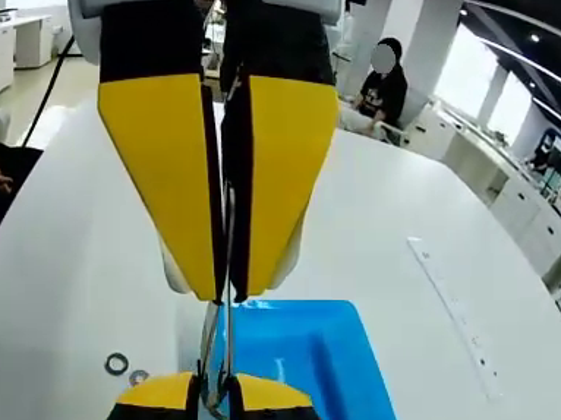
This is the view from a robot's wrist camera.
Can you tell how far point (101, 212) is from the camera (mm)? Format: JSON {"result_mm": 306}
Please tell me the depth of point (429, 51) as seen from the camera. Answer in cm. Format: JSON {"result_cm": 367.5}
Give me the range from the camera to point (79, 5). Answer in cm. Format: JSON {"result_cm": 5.0}
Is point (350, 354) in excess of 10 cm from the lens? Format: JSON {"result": true}
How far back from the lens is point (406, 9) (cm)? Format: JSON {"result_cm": 340.5}
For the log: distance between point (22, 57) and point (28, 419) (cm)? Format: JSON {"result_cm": 434.5}
